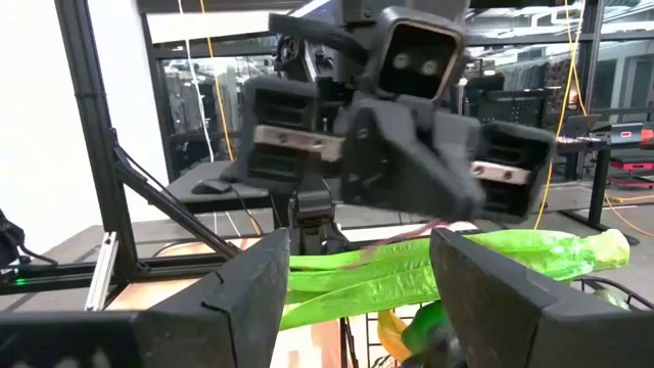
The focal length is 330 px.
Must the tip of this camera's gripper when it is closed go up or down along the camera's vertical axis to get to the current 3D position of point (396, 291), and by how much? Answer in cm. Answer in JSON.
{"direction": "down", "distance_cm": 6.8}

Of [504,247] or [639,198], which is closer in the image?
[504,247]

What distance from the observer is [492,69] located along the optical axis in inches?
136.50

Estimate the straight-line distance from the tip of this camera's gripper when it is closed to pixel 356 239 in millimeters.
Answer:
647

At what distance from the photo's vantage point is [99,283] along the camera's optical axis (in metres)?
0.557

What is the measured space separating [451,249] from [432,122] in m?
0.122

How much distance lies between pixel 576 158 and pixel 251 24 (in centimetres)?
353.1

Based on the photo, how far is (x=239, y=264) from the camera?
7.7 centimetres

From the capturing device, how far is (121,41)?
9.667ft

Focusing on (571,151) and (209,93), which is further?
(209,93)

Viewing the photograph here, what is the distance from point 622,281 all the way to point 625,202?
169.3cm

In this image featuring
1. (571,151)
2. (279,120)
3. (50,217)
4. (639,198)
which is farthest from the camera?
(639,198)

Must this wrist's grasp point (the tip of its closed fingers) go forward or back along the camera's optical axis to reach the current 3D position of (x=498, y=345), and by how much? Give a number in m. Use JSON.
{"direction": "back", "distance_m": 0.039}

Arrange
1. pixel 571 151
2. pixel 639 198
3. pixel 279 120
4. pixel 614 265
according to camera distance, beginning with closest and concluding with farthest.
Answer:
1. pixel 279 120
2. pixel 614 265
3. pixel 571 151
4. pixel 639 198

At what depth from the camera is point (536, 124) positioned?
7.081 feet

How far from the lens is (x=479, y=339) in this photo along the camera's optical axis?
0.253ft

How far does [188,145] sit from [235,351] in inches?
149.86

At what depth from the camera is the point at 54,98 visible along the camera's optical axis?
2.493m

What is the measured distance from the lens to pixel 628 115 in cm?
348.0

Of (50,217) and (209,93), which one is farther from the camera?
(209,93)

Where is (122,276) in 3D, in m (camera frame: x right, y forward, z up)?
(-0.394, 0.611, -0.174)

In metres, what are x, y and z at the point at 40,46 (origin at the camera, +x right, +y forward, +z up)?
(-2.098, 2.344, 0.980)

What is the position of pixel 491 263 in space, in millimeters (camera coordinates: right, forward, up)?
(37, 77, -19)

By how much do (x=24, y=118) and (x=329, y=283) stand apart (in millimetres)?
2995

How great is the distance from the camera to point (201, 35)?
3.228 m

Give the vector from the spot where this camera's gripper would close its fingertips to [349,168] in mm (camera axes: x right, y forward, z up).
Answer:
(-1, 86, 27)
